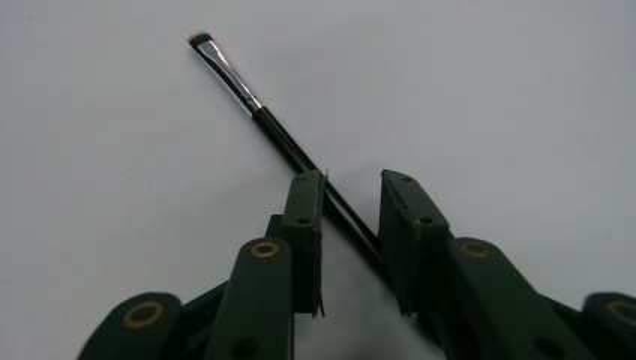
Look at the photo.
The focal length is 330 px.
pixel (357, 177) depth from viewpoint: 11.9 cm
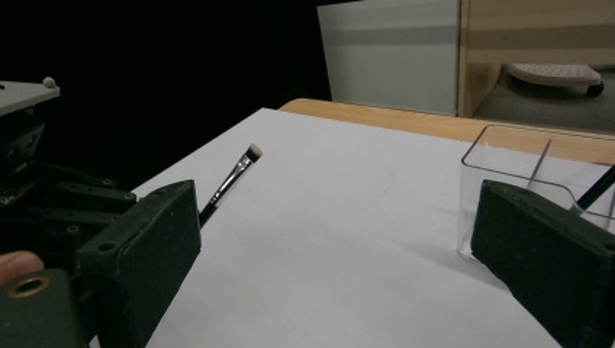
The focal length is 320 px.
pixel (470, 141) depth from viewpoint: 43.3 cm
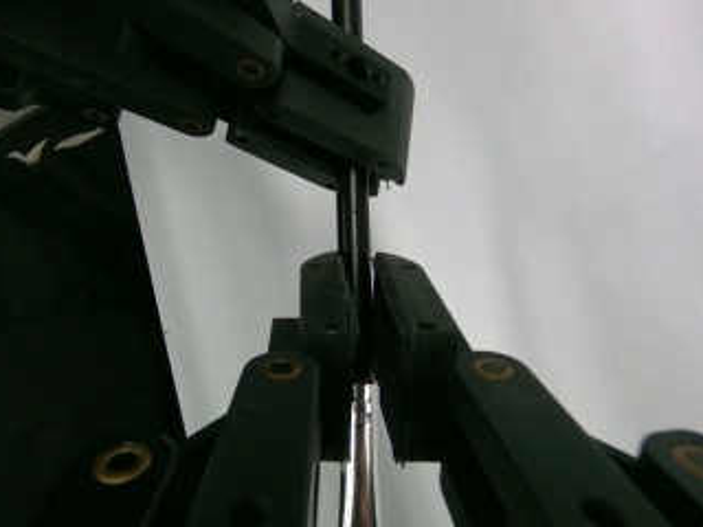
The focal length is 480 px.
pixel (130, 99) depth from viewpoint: 9.2 cm
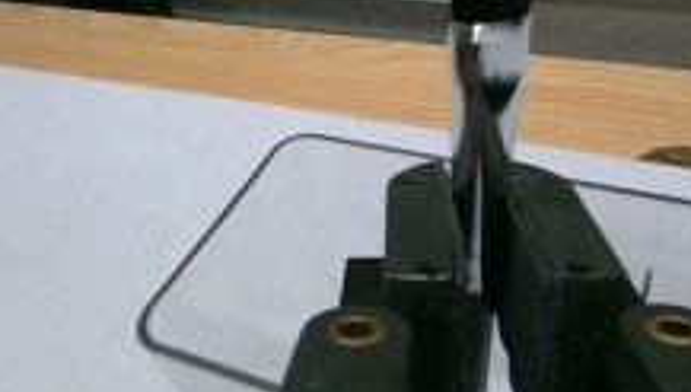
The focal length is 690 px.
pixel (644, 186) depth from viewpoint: 26.1 cm
